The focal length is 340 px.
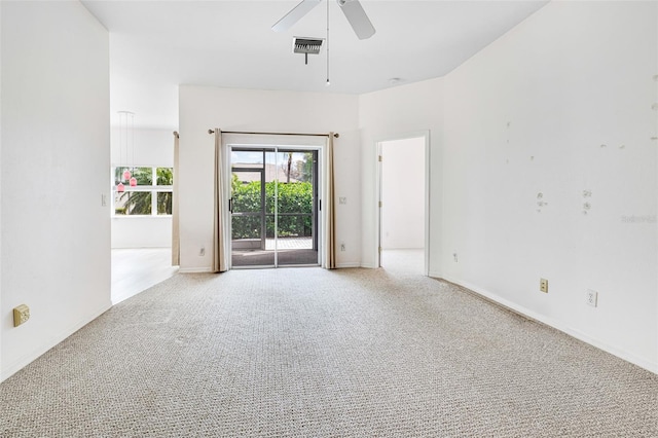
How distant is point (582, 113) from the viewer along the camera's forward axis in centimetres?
266

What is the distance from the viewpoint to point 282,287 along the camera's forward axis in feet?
14.2

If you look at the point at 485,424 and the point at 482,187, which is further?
the point at 482,187

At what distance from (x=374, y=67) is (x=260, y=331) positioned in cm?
351

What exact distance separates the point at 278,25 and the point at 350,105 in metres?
3.22

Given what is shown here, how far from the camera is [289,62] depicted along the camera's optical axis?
4.29m

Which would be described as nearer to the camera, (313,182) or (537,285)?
(537,285)

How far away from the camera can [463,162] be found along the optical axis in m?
4.34

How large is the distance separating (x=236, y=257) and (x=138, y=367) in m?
3.59

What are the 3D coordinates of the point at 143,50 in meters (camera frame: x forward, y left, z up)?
(3.94, 2.13, 1.93)

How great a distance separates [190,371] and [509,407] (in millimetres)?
1860

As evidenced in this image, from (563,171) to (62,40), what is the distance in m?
4.15

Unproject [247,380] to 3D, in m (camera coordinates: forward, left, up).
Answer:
(2.06, 0.49, -0.98)

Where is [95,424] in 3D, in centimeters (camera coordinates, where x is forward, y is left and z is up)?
(166, 113, -99)

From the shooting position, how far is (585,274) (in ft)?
8.71

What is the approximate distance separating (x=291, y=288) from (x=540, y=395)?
114 inches

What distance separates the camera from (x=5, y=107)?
2098 mm

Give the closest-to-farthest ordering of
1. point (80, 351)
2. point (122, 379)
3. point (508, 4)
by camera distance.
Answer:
point (122, 379), point (80, 351), point (508, 4)

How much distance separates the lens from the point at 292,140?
5477 mm

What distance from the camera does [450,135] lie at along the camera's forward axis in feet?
15.2

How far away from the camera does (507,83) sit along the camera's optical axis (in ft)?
11.5

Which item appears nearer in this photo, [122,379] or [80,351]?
[122,379]

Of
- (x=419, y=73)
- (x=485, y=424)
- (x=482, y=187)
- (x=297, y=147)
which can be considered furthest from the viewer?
(x=297, y=147)
